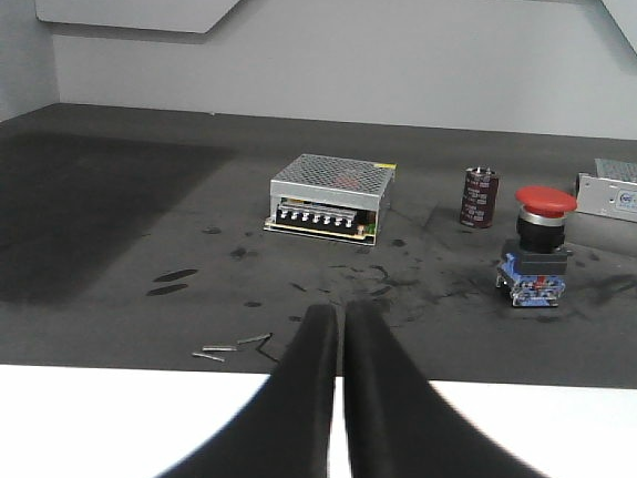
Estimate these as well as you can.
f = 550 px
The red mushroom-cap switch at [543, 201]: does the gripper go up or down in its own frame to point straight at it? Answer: Down.
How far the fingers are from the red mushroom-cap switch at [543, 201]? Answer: 26.9 cm.
